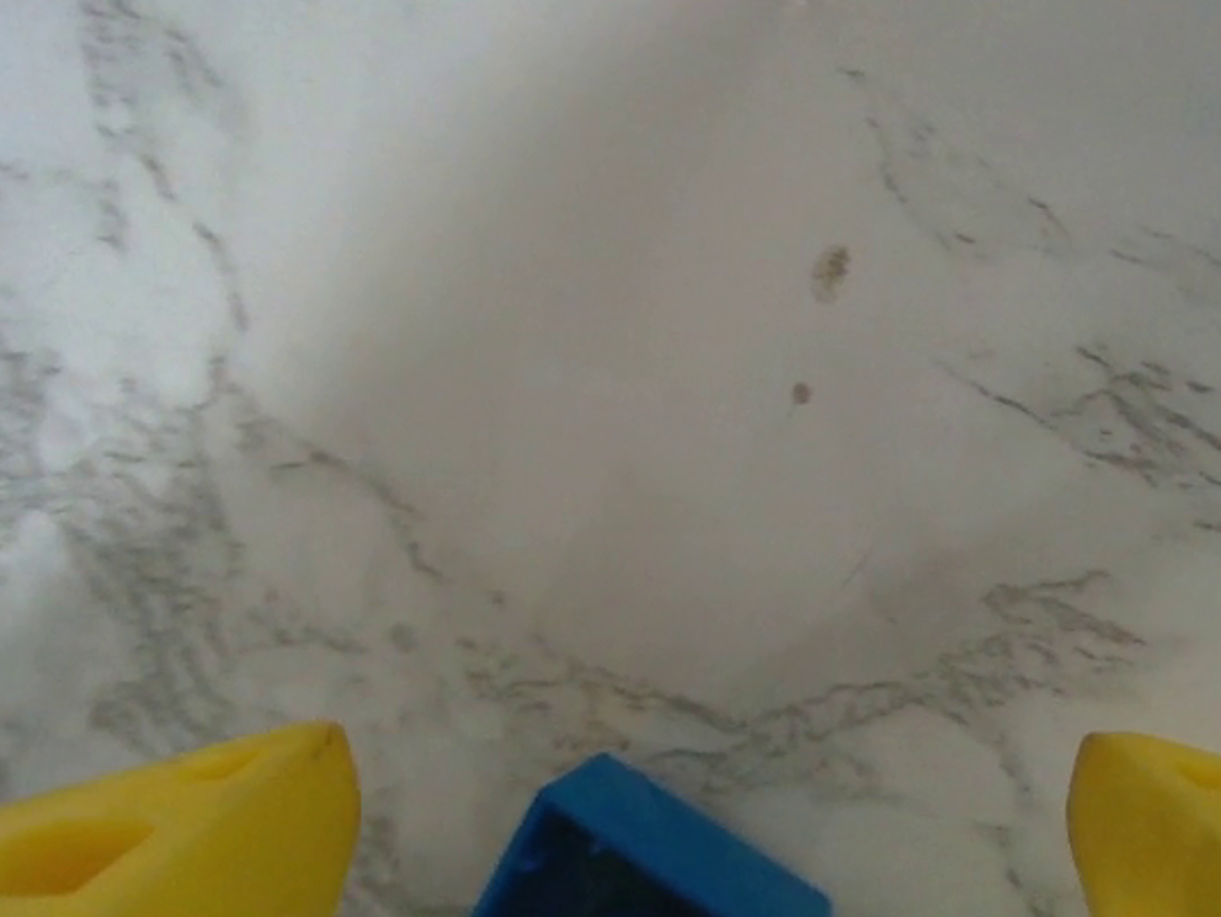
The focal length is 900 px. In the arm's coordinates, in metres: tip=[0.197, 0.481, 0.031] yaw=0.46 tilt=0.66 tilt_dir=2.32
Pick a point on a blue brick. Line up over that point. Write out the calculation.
Blue brick: at (641, 892)
Where the gripper would land: (743, 754)
Gap right in the picture ≈ -0.006 m
Gap up in the picture ≈ -0.010 m
Picture right, in the arm's axes = (cos(yaw), sin(yaw)) = (cos(0.46), sin(0.46)) = (0.896, 0.444)
Picture up, in the arm's axes = (-sin(yaw), cos(yaw)) = (-0.444, 0.896)
Move = gap right * picture right + gap up * picture up = -0.006 * (0.896, 0.444) + (-0.010) * (-0.444, 0.896) = (-0.001, -0.012) m
Target = tip + move = (0.197, 0.481) + (-0.001, -0.012) = (0.196, 0.469) m
Distance to move = sqrt((-0.001)^2 + (-0.012)^2) = 0.012 m
Lined up before the move (within 0.02 m)? 0.012 < 0.02, so yes
